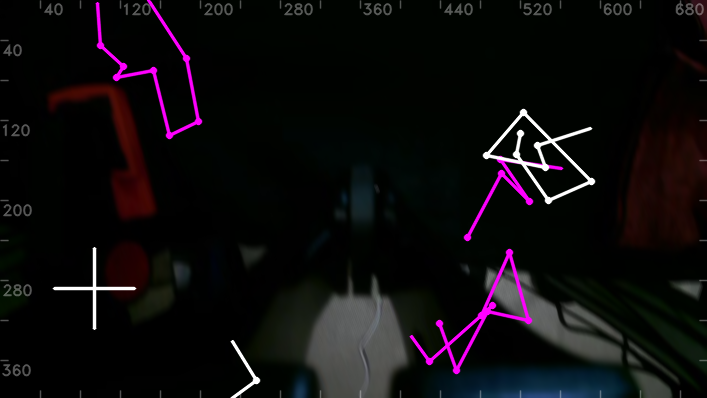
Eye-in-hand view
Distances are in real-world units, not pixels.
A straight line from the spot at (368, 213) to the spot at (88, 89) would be 0.127 m long.
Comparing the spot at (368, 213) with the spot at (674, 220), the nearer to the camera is the spot at (368, 213).
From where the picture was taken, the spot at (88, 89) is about 0.121 m away.
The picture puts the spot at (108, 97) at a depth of 0.121 m.
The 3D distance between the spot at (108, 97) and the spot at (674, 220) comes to 0.258 m.
